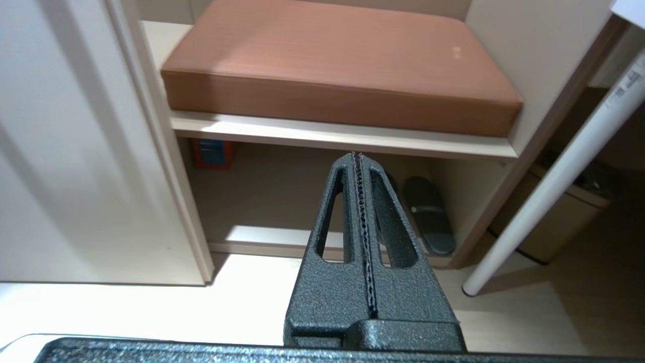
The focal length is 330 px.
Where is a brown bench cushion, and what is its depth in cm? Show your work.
Position in the image: (308, 61)
Edges: (174, 49), (505, 77)
Span in pixels = sqrt((505 - 174)^2 + (77 - 49)^2) = 332 px
Real span: about 66.7 cm
Depth = focal length * real span / span in pixels = 330 * 66.7 / 332 = 66.3 cm
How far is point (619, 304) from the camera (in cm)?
91.0
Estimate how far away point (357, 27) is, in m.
0.780
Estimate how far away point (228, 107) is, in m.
0.634
